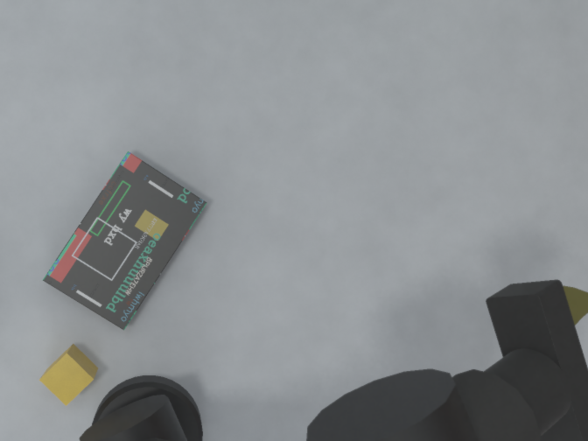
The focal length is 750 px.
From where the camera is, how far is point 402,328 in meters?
0.75

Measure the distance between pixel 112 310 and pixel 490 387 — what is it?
15.25 inches

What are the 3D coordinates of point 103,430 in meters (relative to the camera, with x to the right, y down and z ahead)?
(-0.152, 0.168, 0.597)

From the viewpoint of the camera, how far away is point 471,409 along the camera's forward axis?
14.95 inches

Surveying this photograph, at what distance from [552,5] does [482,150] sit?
16.4 cm

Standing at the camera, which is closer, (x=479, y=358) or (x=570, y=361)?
(x=570, y=361)

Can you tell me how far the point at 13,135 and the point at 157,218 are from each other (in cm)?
15.4

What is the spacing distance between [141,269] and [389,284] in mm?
245

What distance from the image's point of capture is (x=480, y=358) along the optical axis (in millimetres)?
767

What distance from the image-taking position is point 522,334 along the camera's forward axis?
44.6cm

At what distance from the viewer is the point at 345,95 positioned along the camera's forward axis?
737 millimetres

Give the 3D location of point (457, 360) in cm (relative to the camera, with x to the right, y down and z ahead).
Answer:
(16.4, 14.1, 76.3)

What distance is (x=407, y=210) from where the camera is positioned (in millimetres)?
750

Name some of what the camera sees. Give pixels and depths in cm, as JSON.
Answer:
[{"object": "box", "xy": [125, 241], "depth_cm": 67.7}, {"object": "block", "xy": [69, 374], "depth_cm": 65.4}]

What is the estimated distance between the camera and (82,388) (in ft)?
2.15

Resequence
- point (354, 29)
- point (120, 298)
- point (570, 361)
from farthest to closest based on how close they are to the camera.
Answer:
point (354, 29)
point (120, 298)
point (570, 361)

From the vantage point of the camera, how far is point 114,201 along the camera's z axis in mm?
674

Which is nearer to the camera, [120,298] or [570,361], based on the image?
[570,361]
